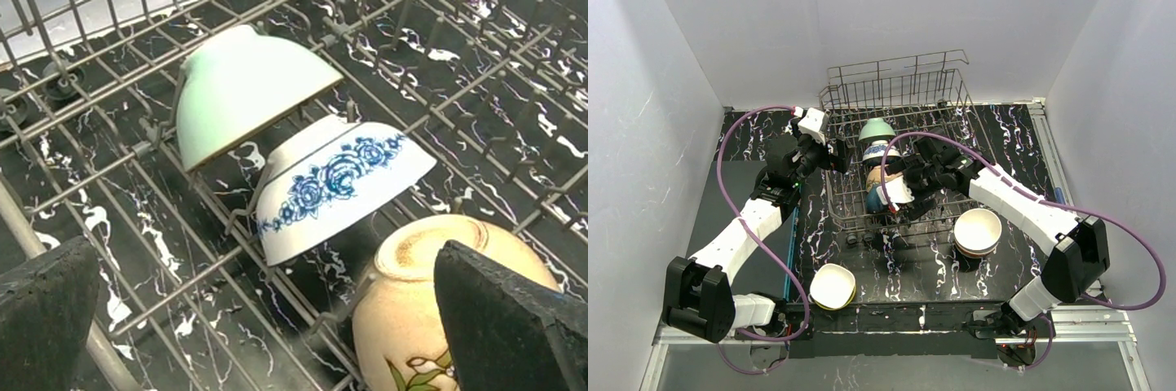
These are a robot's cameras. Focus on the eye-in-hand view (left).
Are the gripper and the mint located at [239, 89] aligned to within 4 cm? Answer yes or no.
No
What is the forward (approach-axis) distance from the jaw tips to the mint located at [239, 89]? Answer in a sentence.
To be level with the mint located at [239, 89], the gripper must still advance 0.168 m.
